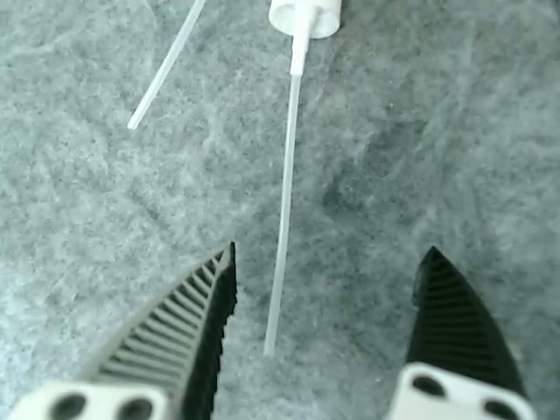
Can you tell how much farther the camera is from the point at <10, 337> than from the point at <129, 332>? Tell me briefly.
Something like 57 mm.
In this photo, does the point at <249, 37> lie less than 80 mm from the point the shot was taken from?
No.
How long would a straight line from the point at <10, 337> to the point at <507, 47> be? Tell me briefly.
Roughly 199 mm in a straight line.
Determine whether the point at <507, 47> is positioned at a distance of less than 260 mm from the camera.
Yes.
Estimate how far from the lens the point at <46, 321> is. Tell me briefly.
Maybe 145 mm.
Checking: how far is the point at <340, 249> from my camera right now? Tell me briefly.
About 128 mm.
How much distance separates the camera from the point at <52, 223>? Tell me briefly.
About 145 mm.
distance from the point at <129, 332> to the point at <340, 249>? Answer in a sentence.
I'd say 68 mm.
